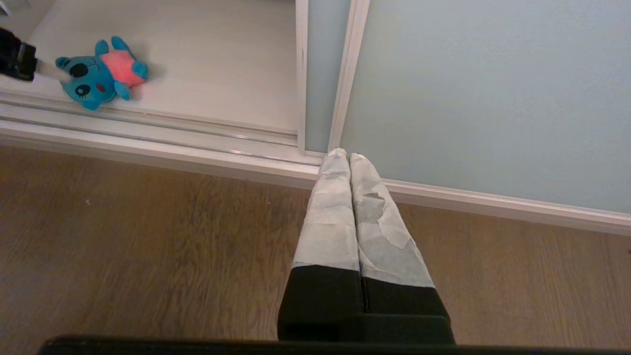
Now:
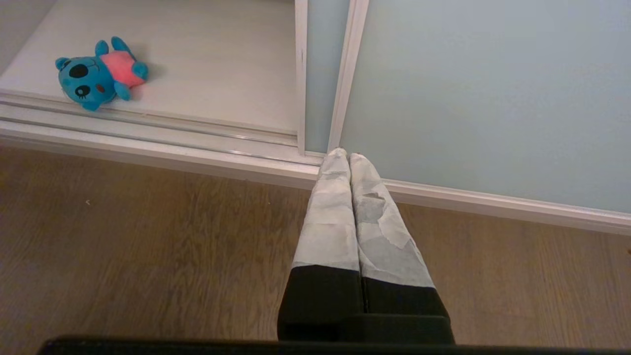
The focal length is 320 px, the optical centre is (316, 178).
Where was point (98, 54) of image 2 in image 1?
[98, 54]
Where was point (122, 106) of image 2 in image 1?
[121, 105]
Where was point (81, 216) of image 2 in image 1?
[81, 216]
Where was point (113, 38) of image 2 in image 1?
[113, 38]
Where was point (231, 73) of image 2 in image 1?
[232, 73]
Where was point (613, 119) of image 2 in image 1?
[613, 119]
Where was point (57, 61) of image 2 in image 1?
[57, 60]
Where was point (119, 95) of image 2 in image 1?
[119, 95]
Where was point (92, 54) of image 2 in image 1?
[92, 53]
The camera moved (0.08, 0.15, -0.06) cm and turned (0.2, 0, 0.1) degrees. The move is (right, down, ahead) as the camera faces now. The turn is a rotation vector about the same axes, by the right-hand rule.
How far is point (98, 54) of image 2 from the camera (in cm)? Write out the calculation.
In image 1: (98, 54)
Lens distortion: small
Corrected for the turn = (98, 54) rotated by (-0.2, 0, -0.1) degrees = (98, 56)
Parallax in y = 56 - 54 = 2 px, too small to triangulate
Estimated depth ≈ 68.0 cm
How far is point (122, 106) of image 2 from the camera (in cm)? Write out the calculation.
In image 1: (121, 105)
Lens distortion: small
Corrected for the turn = (121, 105) rotated by (-0.2, 0, -0.1) degrees = (121, 107)
Parallax in x = 121 - 122 = -1 px, too small to triangulate
Estimated depth ≈ 71.6 cm
